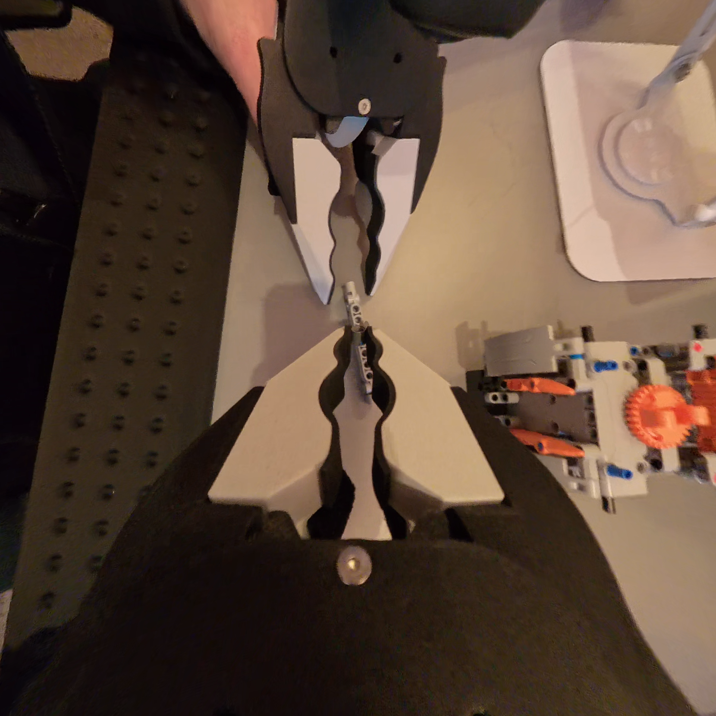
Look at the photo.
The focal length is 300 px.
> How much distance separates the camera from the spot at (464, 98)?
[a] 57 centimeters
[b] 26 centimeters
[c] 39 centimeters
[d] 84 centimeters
b
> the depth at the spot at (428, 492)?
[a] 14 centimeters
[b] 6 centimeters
b
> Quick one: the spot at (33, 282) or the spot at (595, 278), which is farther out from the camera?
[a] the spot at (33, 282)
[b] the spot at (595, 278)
b
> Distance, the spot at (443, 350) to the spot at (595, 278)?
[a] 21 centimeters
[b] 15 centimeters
b
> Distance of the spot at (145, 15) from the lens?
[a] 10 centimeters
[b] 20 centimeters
b
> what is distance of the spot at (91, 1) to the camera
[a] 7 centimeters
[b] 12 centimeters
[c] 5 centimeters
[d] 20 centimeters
d
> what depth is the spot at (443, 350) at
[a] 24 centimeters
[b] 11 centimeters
a
